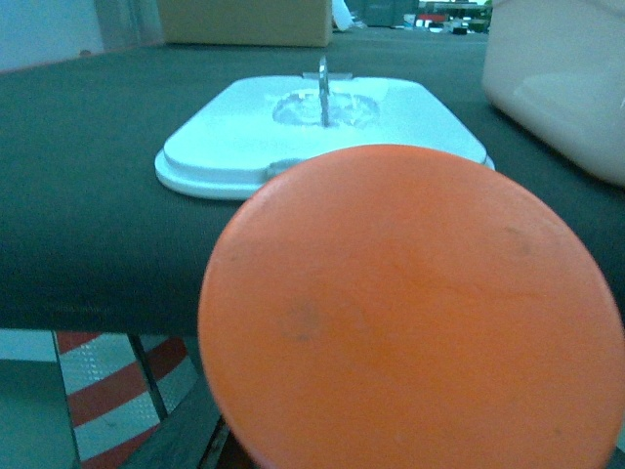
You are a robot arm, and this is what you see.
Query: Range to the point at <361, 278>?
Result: 2.6 in.
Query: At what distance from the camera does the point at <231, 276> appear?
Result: 2.6 in.
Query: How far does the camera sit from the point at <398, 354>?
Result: 2.3 in.
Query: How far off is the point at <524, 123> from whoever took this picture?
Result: 14.1 in.
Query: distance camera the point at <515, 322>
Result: 2.4 in.
